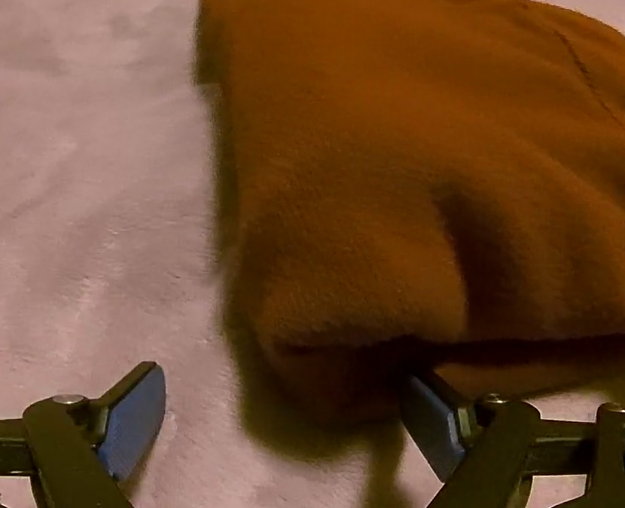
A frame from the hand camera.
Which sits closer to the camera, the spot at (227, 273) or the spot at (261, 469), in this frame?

The spot at (261, 469)

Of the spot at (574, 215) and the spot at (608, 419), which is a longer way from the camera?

The spot at (574, 215)

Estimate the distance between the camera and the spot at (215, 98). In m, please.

About 0.257 metres

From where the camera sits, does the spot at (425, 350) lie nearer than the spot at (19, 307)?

Yep

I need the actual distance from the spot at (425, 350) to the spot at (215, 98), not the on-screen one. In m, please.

About 0.165 metres

